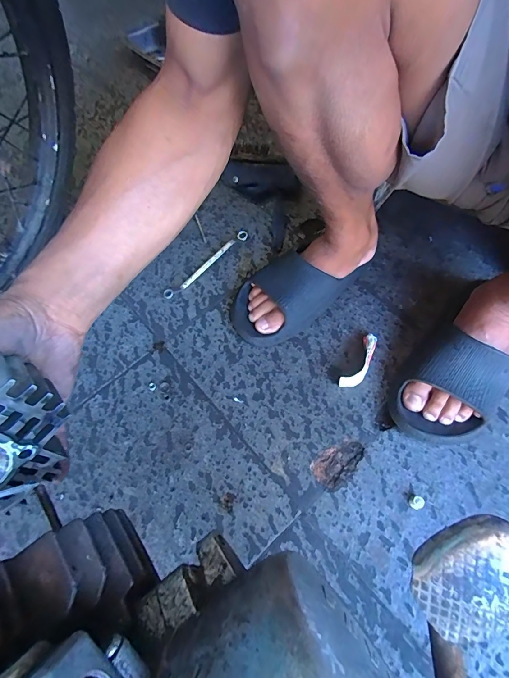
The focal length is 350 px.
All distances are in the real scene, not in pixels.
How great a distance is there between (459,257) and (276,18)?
50.5 centimetres

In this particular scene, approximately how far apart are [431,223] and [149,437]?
1.887 feet

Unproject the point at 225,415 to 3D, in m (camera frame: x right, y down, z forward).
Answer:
(-0.040, 0.103, 0.475)

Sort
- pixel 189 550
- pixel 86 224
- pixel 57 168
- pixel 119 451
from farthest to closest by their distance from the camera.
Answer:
pixel 57 168 > pixel 119 451 > pixel 189 550 > pixel 86 224

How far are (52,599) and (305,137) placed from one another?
327 millimetres

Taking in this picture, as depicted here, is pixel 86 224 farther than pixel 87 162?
No

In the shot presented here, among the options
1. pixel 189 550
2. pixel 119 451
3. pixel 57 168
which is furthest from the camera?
pixel 57 168

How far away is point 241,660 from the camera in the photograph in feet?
0.412

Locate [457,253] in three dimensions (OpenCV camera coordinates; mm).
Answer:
(334, -141, 573)

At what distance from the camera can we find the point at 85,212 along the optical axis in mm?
282

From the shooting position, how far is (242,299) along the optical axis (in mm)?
532

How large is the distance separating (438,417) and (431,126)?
1.071 ft

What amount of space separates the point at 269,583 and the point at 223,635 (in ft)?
0.080

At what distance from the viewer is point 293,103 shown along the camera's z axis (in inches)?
9.73

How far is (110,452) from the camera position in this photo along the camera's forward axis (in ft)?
1.507

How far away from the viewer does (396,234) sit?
0.601 m

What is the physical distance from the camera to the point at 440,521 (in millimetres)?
406

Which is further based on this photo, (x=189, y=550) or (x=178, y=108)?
(x=189, y=550)

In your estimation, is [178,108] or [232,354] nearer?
[178,108]

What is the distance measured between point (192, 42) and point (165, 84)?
55 mm

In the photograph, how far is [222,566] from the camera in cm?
18.0

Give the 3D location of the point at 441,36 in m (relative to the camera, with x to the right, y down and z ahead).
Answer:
(0.117, -0.189, 0.215)

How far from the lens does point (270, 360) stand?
50.9 centimetres
